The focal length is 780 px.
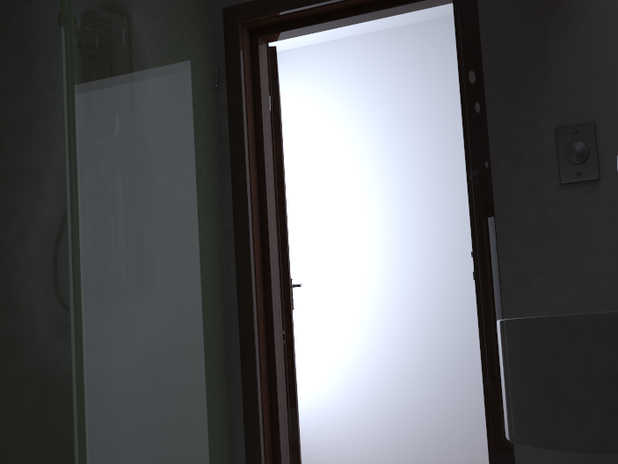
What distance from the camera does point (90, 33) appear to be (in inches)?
83.2

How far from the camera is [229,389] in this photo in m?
2.54

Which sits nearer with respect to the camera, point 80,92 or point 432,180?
point 80,92

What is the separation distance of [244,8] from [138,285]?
1063 millimetres

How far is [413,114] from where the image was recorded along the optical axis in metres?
4.07

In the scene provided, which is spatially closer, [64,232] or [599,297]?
[64,232]

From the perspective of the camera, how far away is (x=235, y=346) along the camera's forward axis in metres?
2.57

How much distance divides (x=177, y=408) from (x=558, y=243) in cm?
119

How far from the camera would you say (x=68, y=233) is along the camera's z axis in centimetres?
194

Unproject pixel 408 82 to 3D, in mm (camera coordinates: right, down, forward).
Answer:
(521, -781, 4097)

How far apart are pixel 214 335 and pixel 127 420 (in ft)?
1.66

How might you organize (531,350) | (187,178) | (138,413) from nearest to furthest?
(531,350) < (138,413) < (187,178)

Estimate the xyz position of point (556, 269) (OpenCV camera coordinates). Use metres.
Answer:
(0.70, 0.11, 2.17)

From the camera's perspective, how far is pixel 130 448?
205 cm

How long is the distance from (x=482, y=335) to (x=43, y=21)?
4.86 ft

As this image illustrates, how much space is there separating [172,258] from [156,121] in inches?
16.0

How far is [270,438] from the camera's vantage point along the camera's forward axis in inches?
100

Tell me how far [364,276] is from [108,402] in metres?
2.25

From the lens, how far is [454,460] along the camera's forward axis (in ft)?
12.4

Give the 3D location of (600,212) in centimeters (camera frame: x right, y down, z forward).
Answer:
(81, -5, 213)

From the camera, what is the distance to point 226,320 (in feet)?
8.45

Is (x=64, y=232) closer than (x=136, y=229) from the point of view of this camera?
Yes

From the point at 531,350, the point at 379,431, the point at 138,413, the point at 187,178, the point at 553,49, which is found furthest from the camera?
the point at 379,431
